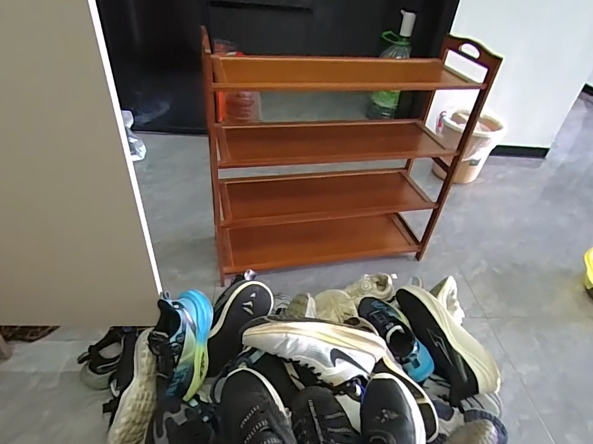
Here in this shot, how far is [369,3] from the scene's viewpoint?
231.6 cm

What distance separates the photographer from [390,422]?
592 millimetres

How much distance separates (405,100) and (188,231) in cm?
123.4

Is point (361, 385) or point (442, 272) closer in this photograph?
point (361, 385)

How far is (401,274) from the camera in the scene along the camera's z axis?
1.224 m

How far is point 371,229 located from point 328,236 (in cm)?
14.6

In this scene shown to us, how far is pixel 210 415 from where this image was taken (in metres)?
0.747

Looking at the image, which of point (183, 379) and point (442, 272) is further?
point (442, 272)

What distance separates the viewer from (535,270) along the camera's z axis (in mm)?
1186

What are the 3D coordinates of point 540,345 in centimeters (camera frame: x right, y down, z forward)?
(66.1, 33.3, 100.8)

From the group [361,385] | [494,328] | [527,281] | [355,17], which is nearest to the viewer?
[361,385]

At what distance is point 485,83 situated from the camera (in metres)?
0.893

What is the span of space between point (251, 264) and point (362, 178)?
0.457 m

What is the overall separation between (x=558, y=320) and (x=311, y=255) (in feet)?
2.434

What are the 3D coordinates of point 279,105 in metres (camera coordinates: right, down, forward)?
(-0.083, -0.560, 1.796)

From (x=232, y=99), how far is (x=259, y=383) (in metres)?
1.489

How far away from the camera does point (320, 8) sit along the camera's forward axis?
2459mm

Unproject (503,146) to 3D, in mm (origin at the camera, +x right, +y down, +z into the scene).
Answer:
(1099, -403, 1977)

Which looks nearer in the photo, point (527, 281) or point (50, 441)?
point (50, 441)

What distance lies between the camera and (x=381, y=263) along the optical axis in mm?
1255

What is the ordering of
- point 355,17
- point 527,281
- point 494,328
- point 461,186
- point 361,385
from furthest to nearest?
1. point 355,17
2. point 461,186
3. point 527,281
4. point 494,328
5. point 361,385

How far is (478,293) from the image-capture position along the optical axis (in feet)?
3.679

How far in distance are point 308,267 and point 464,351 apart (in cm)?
50.6
